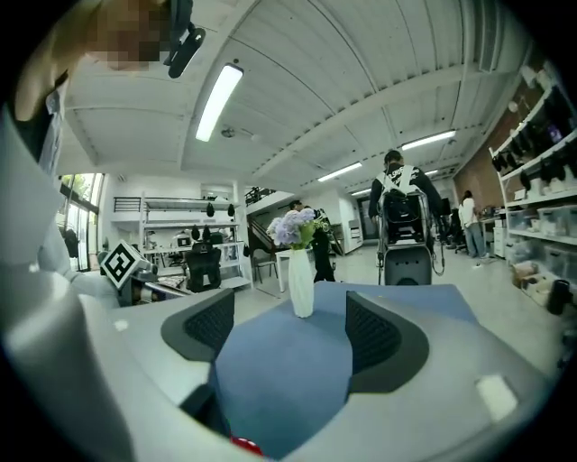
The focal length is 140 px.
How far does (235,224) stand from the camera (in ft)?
9.507

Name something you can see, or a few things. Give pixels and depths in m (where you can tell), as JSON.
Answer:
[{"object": "vase", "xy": [301, 281], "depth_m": 0.370}, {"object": "red cup", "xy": [242, 445]}]

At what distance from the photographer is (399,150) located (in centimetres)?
275.7

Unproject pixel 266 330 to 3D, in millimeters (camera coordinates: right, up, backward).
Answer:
(-64, -294, -320)

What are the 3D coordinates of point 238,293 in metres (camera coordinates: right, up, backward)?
(-1.025, -1.391, -2.479)

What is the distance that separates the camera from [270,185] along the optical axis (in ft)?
14.017

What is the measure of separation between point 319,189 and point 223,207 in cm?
396.0

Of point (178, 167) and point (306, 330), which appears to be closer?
point (306, 330)

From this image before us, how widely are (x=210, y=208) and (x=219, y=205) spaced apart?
0.875 ft

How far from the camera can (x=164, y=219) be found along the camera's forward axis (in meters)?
5.842

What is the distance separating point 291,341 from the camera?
0.269m

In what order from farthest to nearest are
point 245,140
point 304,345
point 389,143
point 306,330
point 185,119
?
point 389,143
point 245,140
point 185,119
point 306,330
point 304,345

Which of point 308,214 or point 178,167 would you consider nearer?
point 308,214

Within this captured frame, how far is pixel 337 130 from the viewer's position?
2247 mm

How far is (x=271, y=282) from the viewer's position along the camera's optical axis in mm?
3013

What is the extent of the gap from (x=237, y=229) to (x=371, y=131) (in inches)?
145.58

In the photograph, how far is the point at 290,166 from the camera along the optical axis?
3570 millimetres

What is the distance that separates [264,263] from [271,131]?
2.889 metres
